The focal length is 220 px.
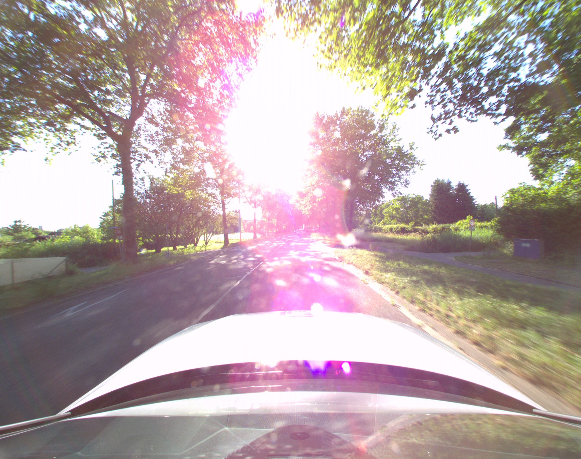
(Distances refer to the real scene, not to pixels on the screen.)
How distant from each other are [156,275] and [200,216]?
2247 cm

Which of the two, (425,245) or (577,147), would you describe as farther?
(425,245)

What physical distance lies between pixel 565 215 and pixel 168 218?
3254 cm

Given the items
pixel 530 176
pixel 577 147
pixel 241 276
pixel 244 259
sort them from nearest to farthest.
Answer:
pixel 241 276
pixel 244 259
pixel 577 147
pixel 530 176

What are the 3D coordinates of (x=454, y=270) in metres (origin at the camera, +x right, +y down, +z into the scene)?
(5.16, 1.36, 7.01)

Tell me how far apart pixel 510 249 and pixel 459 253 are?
14.5 ft

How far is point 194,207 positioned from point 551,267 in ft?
94.8

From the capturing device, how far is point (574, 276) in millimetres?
9429

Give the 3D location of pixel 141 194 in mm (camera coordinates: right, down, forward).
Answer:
(-17981, -3905, 25542)

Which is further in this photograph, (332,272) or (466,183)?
(466,183)

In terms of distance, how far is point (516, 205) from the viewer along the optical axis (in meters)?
14.6

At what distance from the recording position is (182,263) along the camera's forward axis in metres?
10.1

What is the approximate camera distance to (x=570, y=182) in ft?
40.8

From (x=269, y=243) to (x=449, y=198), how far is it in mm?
60166

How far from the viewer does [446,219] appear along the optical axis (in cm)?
5905

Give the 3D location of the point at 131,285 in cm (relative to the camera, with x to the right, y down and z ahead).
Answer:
(-465, 161, 618)

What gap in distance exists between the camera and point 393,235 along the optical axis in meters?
40.5

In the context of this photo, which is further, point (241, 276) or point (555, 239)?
point (555, 239)

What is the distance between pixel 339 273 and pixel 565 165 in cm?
2094

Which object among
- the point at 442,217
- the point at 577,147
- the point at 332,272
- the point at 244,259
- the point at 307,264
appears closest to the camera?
the point at 332,272

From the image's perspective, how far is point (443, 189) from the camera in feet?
195

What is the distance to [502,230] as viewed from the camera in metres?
15.5

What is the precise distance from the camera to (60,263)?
42.8 ft
